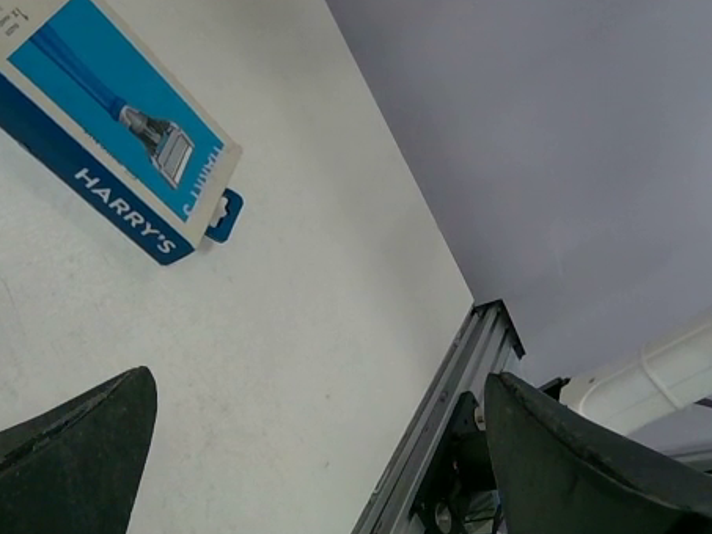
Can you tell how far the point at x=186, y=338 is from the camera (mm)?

410 millimetres

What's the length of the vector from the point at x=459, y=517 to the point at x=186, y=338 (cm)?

35.0 centimetres

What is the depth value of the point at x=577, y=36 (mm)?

740 millimetres

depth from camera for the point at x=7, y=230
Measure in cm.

33.3 centimetres

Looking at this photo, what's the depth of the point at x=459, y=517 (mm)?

599 millimetres

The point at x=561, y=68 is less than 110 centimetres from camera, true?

Yes

